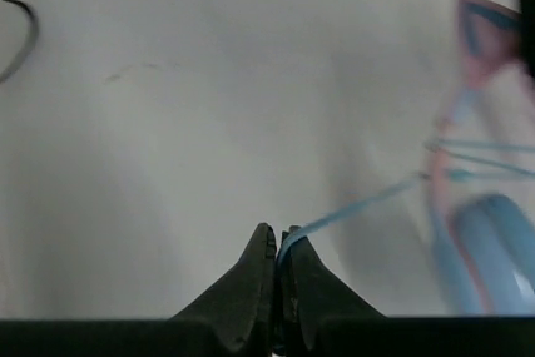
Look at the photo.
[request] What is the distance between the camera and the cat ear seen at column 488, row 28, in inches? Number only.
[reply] 11.2
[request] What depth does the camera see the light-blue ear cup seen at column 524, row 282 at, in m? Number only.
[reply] 0.257
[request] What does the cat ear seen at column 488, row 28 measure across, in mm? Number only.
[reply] 35
